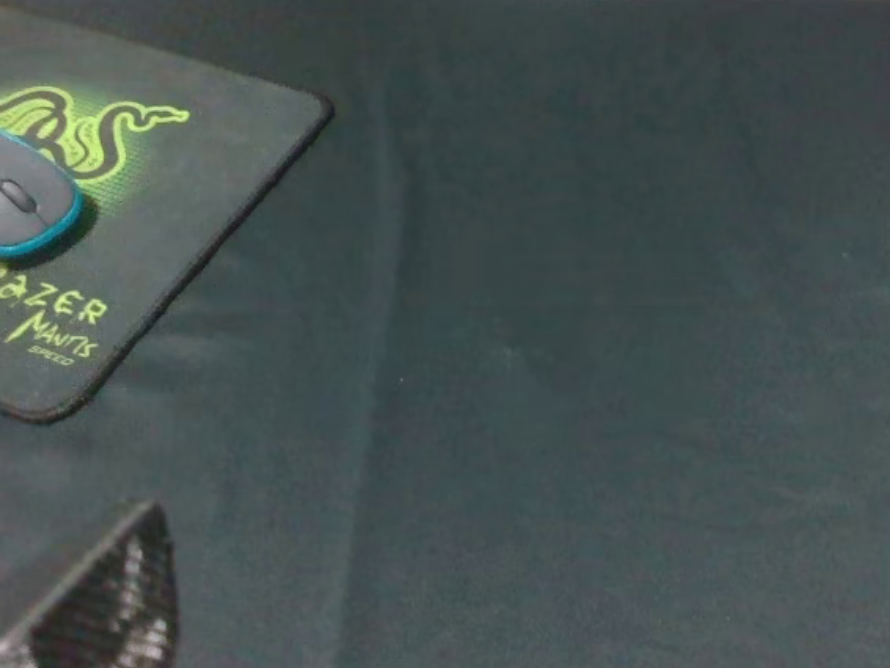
the mouse lateral side: Left.
